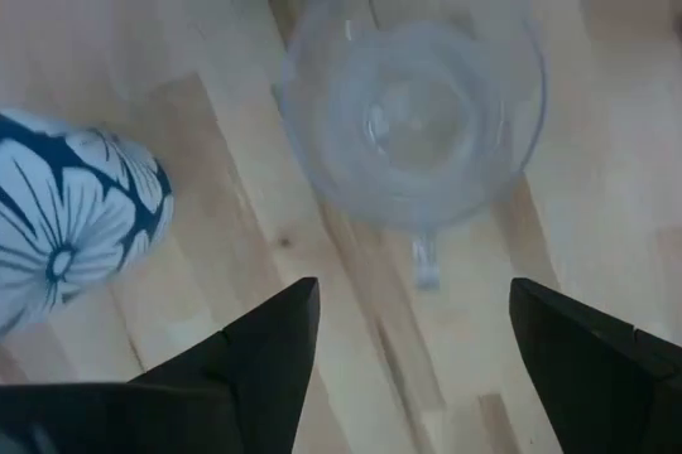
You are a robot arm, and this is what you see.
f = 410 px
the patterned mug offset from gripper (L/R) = 11.5cm left
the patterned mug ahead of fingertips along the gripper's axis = 3.6cm
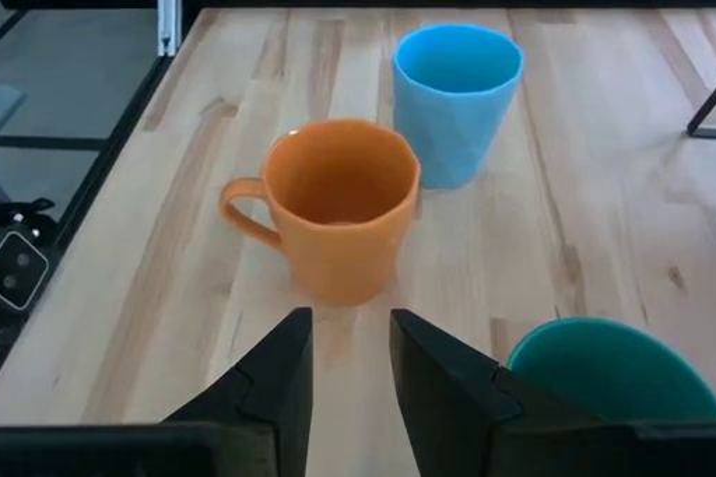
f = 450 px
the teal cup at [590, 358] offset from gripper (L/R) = 10.7cm right
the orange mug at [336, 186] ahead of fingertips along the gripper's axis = 20.0cm
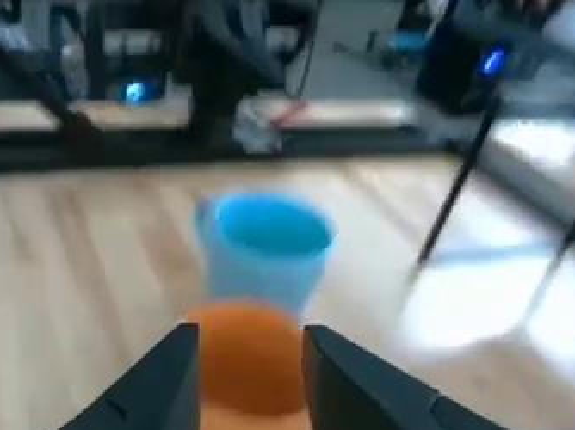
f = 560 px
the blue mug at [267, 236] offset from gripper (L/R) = 3.1cm right
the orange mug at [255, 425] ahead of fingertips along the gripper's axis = 11.2cm
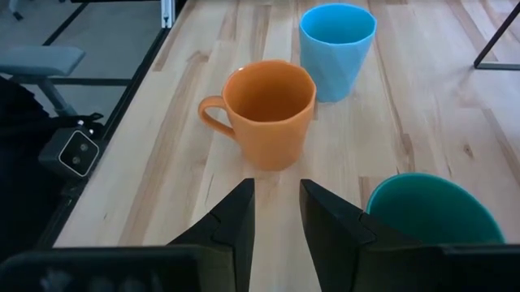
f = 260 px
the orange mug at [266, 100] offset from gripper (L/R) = 0.3cm left
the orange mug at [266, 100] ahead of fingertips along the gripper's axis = 19.8cm
